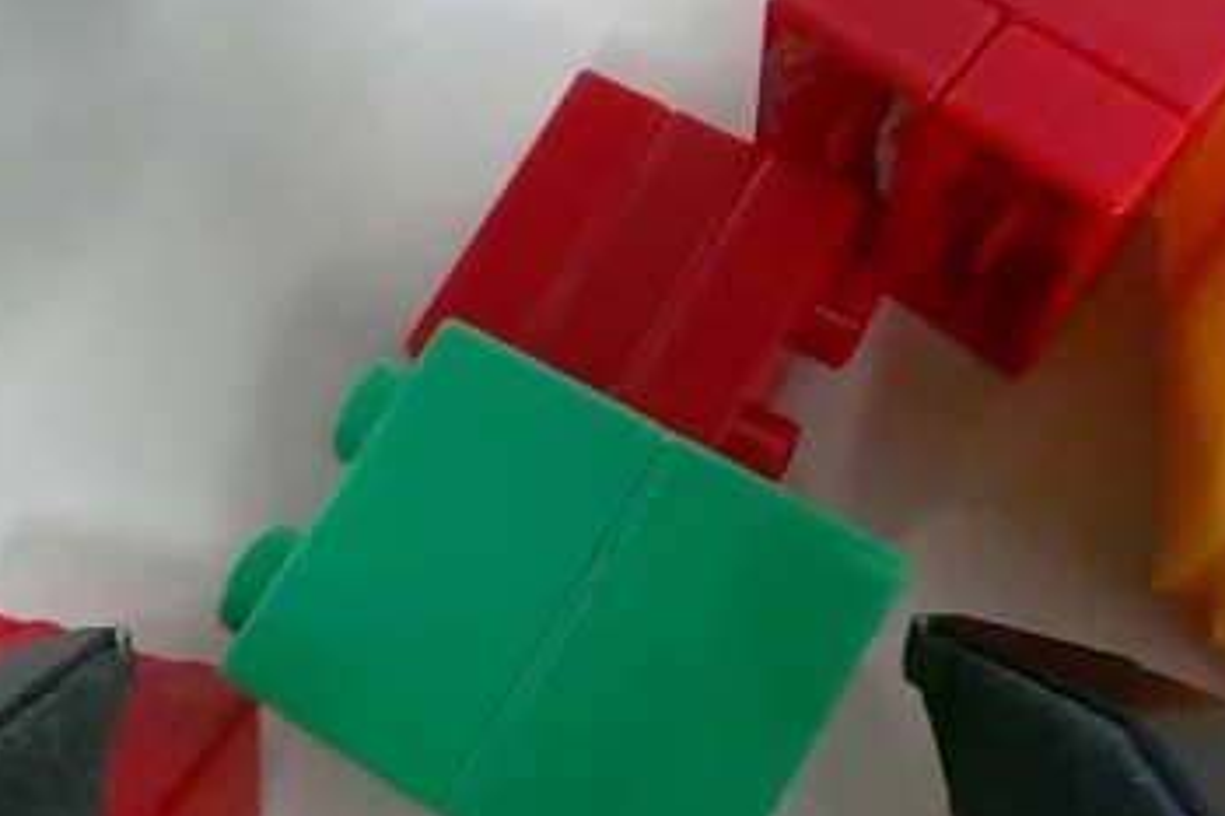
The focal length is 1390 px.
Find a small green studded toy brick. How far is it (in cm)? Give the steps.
Position in the image: (568, 625)
Edges: (338, 499), (795, 764)
Span in pixels = √((795 - 338)² + (764 - 499)²) = 528 px
Real span ≈ 3.7 cm
Depth = focal length · real span / span in pixels = 1390 · 3.7 / 528 = 9.7 cm
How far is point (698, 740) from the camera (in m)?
0.094
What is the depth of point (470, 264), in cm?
11.8
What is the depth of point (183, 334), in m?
0.135
